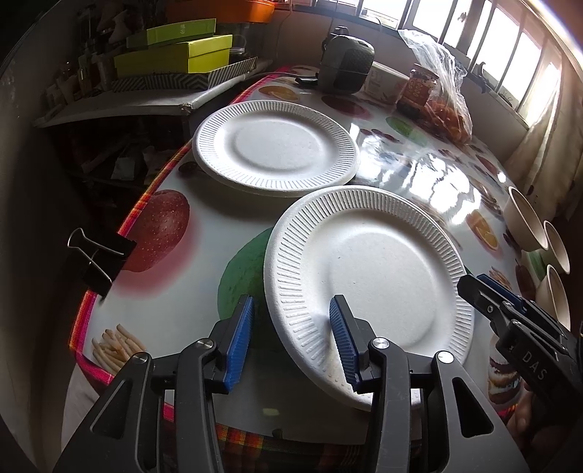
The distance from the camera to the surface at (193, 161) is 7.8 inches.
distance from the surface at (222, 390) to the surface at (280, 74) is roughly 21.7 inches
Looking through the camera, the surface at (123, 168) is about 19.4 inches away.
The surface at (193, 161) lies at a distance from the surface at (123, 168) of about 19.9 inches.
Seen from the camera, the surface at (406, 116) lies at a depth of 15.8 inches.
Along the camera's viewing axis, the surface at (400, 149) is 11.1 inches out.
The real-world distance between the surface at (261, 368) and the surface at (400, 149) is approximately 12.8 inches.
The estimated depth of the surface at (280, 74) from the camera is 15.8 inches.
